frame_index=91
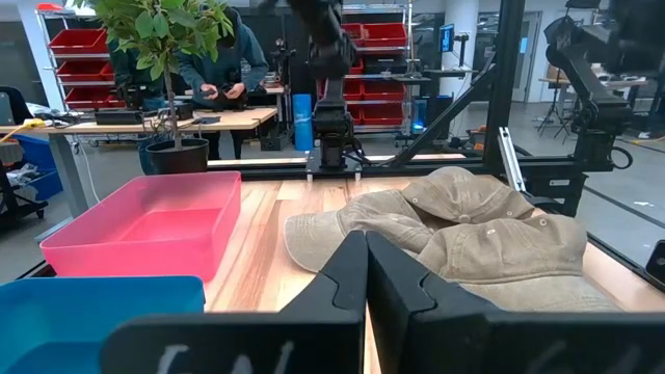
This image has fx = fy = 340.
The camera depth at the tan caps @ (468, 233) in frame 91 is 40.7 centimetres.
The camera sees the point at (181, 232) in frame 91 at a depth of 54.3 centimetres.
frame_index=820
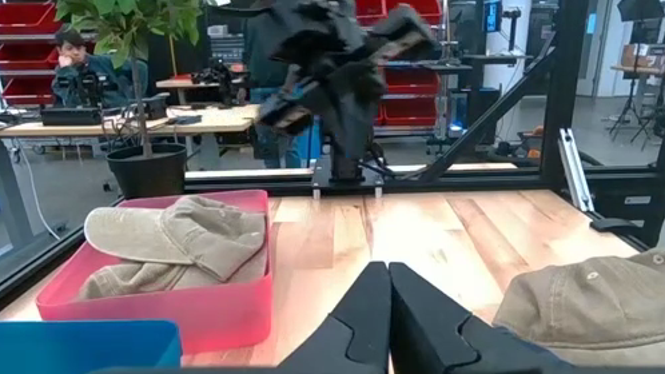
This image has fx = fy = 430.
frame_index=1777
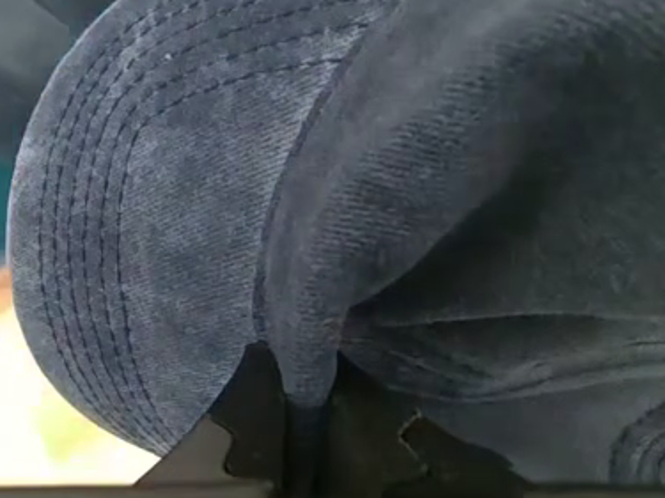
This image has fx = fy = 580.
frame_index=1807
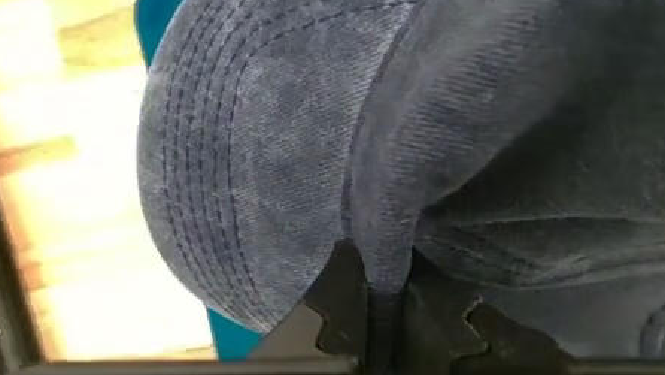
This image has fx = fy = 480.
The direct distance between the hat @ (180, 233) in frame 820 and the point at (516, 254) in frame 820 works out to 39.8 centimetres.
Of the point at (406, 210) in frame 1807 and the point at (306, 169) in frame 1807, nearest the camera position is the point at (406, 210) in frame 1807.
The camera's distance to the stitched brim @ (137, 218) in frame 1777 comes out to 10.7 centimetres.
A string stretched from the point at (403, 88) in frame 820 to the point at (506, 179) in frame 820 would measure 446.3 centimetres.
